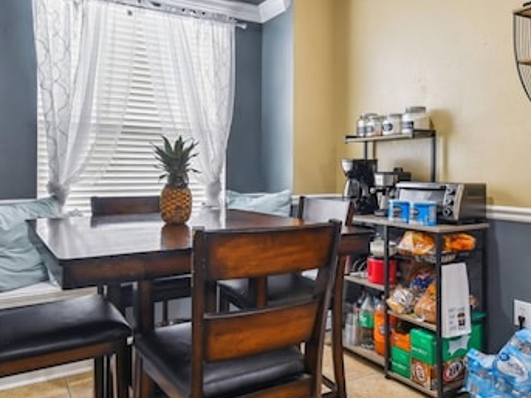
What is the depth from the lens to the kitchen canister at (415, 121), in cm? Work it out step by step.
Edges: (401, 120), (430, 120)
Physical size across the line of sight ≈ 18.2 cm
Apparent size = 430 - 401 = 29 px
Focal length ≈ 440 px
Distance = focal length * physical size / apparent size = 440 * 18.2 / 29 = 276.1 cm
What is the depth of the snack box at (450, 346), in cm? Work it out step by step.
Edges: (410, 347), (482, 339)
Physical size across the line of sight ≈ 37.8 cm
Apparent size = sqrt((482 - 410)^2 + (347 - 339)^2) = 72 px
Distance = focal length * physical size / apparent size = 440 * 37.8 / 72 = 231.0 cm
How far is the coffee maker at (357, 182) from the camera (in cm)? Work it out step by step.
Edges: (359, 158), (360, 214)
Physical size across the line of sight ≈ 36.7 cm
Apparent size = sqrt((360 - 359)^2 + (214 - 158)^2) = 56 px
Distance = focal length * physical size / apparent size = 440 * 36.7 / 56 = 288.4 cm
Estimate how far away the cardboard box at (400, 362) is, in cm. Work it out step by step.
Edges: (391, 346), (409, 378)
Physical size across the line of sight ≈ 20.2 cm
Apparent size = sqrt((409 - 391)^2 + (378 - 346)^2) = 37 px
Distance = focal length * physical size / apparent size = 440 * 20.2 / 37 = 240.2 cm
